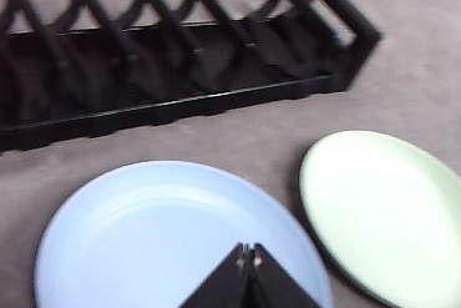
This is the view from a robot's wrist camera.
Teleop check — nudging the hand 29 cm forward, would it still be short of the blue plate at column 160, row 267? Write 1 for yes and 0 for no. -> 0
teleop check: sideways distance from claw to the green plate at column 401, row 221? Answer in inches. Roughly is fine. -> 6 in to the right
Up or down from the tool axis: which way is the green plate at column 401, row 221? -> down
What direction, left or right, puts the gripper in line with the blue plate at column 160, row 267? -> left
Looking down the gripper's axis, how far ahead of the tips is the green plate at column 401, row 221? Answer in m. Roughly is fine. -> 0.35 m
